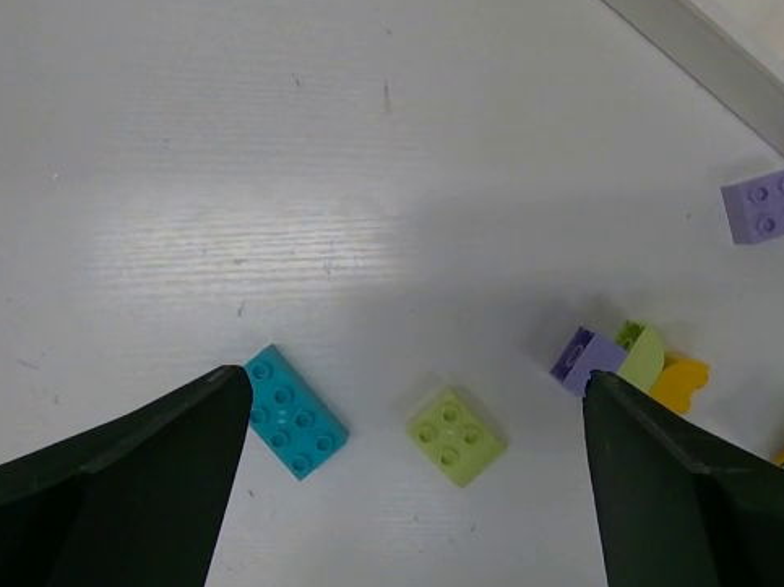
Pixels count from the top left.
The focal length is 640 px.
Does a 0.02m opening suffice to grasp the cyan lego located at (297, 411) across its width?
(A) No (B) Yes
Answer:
A
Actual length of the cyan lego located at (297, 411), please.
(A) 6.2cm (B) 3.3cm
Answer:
A
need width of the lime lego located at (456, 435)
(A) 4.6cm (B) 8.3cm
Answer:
A
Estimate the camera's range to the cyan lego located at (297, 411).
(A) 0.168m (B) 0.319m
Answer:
B
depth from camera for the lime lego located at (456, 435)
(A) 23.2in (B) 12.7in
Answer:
B
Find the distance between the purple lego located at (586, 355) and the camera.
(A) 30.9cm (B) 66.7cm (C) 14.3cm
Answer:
A
